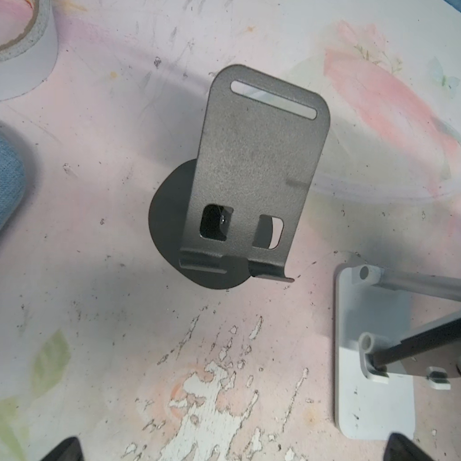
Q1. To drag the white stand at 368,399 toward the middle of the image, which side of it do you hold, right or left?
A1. Left.

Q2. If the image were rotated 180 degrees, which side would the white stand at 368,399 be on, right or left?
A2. Left.

